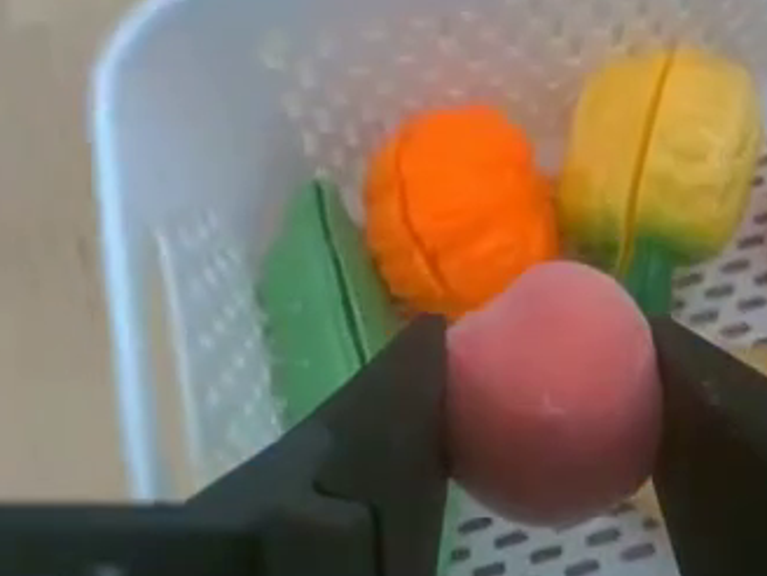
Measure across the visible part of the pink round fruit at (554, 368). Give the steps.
True size ≈ 3.6 cm
Edge pixels: (554, 261), (554, 525)
Size in pixels = 525 − 261 = 264 px
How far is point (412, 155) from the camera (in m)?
0.172
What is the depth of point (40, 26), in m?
0.252
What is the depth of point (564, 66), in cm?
19.8
